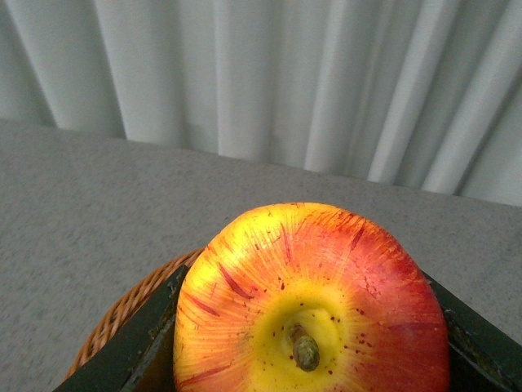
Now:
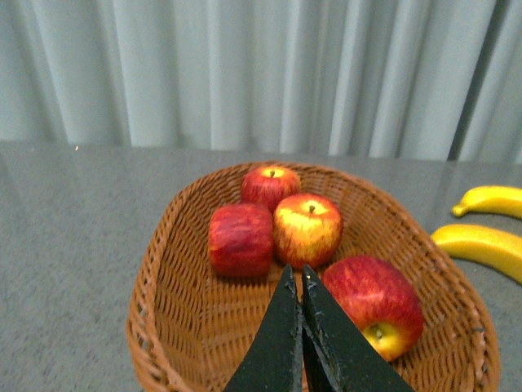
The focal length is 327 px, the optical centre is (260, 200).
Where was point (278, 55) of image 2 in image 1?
[314, 44]
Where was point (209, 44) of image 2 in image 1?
[216, 26]
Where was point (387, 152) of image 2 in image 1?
[450, 186]
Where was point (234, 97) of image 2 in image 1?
[249, 97]
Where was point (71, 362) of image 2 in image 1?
out of view
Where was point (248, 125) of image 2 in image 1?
[267, 130]
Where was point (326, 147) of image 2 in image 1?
[367, 170]
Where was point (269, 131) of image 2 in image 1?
[294, 139]
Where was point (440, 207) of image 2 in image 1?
[507, 316]
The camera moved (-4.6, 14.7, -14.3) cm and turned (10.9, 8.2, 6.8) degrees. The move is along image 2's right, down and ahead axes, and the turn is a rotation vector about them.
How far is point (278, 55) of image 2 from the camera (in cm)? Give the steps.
Same point in image 1: (314, 44)
Lens distortion: small
Corrected for the turn = (314, 44) rotated by (-10.9, -8.2, -6.8) degrees = (251, 114)
Shift in y = 114 - 55 = 59 px
Pixels from centre = 114 - 200 = -86 px
Depth = (focal length * move down - pixels from centre * move ahead) / shift = (327 * 14.7 - (-86) * (-14.3)) / 59 = (4806.9 - 1229.8) / 59 = 3577.1 / 59 = 60.6 cm
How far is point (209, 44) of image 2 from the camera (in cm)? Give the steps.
Same point in image 1: (216, 26)
Lens distortion: small
Corrected for the turn = (216, 26) rotated by (-10.9, -8.2, -6.8) degrees = (156, 104)
Shift in y = 104 - 44 = 60 px
Pixels from centre = 104 - 200 = -96 px
Depth = (focal length * move down - pixels from centre * move ahead) / shift = (327 * 14.7 - (-96) * (-14.3)) / 60 = (4806.9 - 1372.8) / 60 = 3434.1 / 60 = 57.2 cm
